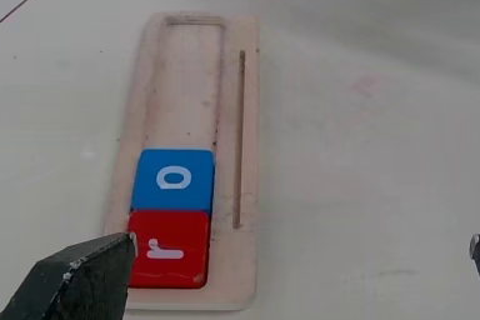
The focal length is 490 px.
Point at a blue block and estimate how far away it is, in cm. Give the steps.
Position in the image: (173, 178)
Endpoints: (135, 178), (213, 182)
Apparent span = √((213 − 135)² + (182 − 178)²) = 78 px
Physical span ≈ 2.9 cm
Distance from the camera = focal length × physical span ÷ apparent span = 490 × 2.9 ÷ 78 = 18.2 cm
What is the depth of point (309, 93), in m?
0.214
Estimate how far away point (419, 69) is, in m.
0.226
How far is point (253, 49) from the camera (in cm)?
22.7
